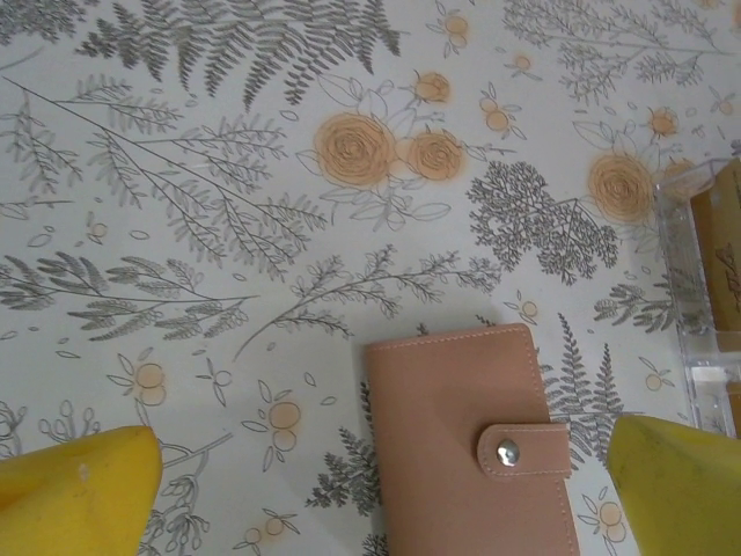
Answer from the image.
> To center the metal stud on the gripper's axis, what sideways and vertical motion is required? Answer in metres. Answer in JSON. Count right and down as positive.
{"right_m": 0.052, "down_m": 0.070}
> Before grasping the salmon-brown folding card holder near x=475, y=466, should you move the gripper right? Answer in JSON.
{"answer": true}
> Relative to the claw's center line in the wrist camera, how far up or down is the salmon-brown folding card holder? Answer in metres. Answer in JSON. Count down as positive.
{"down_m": 0.075}
